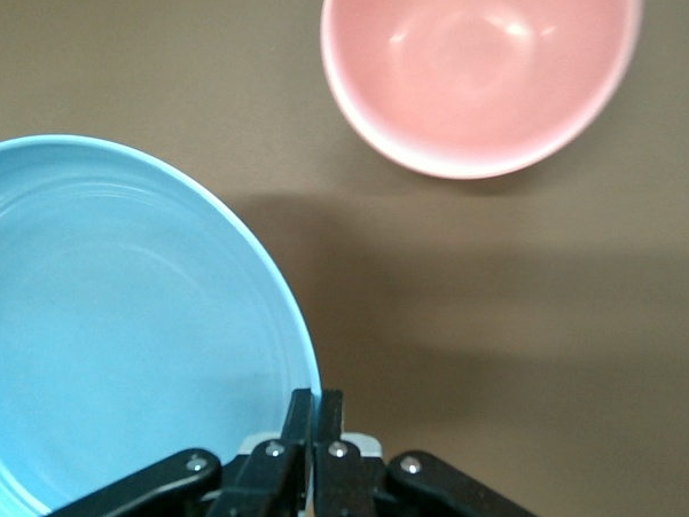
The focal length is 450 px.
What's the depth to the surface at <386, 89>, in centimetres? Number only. 22.8
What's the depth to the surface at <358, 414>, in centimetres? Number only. 27.8
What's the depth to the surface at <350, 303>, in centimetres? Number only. 27.1
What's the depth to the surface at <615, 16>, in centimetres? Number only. 19.2
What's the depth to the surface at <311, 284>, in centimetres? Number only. 27.4
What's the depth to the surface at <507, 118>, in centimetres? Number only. 22.6
